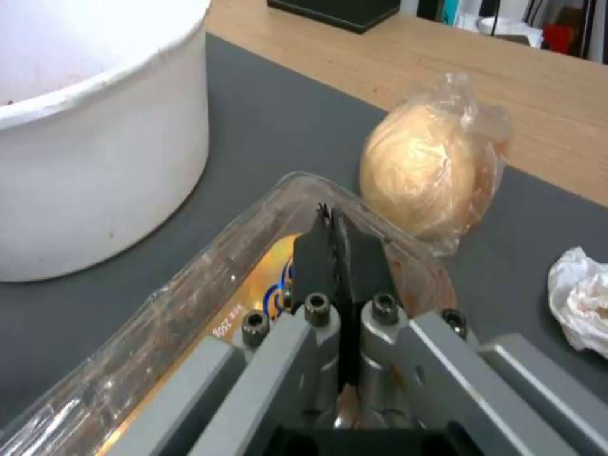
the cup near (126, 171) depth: 18.2 centimetres
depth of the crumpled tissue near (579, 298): 15.9 centimetres
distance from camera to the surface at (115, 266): 20.4 centimetres
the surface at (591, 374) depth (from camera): 15.5 centimetres
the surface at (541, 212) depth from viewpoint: 22.4 centimetres
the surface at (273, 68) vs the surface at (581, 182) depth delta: 13.2 centimetres
